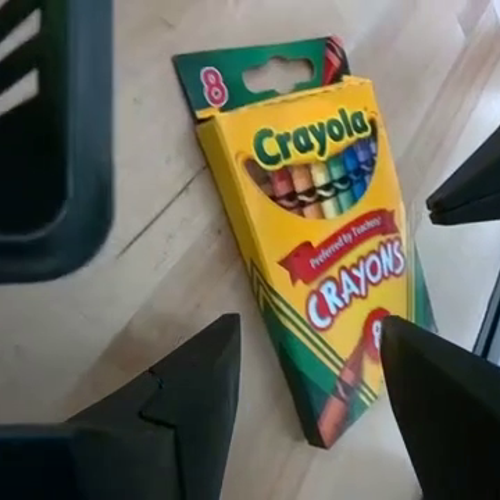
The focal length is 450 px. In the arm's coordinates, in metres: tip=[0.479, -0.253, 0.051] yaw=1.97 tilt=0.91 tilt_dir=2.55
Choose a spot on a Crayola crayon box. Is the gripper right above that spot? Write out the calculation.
Crayola crayon box: at (296, 147)
Spot straight below the gripper: (272, 329)
Offset right in the image ≈ 0.007 m
Offset up in the image ≈ 0.051 m
Image right, in the arm's axes = (cos(yaw), sin(yaw)) = (cos(1.97), sin(1.97)) = (-0.389, 0.921)
Image up, in the arm's axes = (-sin(yaw), cos(yaw)) = (-0.921, -0.389)
Move = offset right × image right + offset up × image up = 0.007 × (-0.389, 0.921) + 0.051 × (-0.921, -0.389) = (-0.050, -0.013) m
Target = tip + move = (0.479, -0.253) + (-0.050, -0.013) = (0.429, -0.266) m
Length of the move = √((-0.050)² + (-0.013)²) = 0.052 m
Lined up (within 0.02 m)? 0.052 ≥ 0.02, so no
